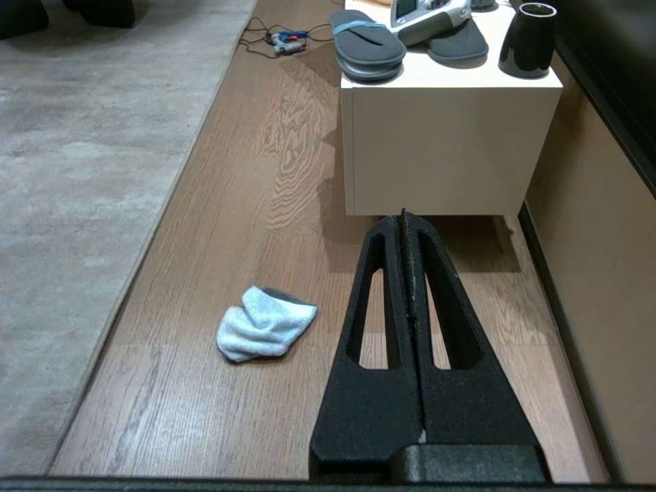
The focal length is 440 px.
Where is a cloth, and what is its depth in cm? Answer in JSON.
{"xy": [264, 333], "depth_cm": 82.3}
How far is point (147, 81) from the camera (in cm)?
156.5
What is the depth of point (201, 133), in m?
1.35
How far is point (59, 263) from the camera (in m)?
0.99
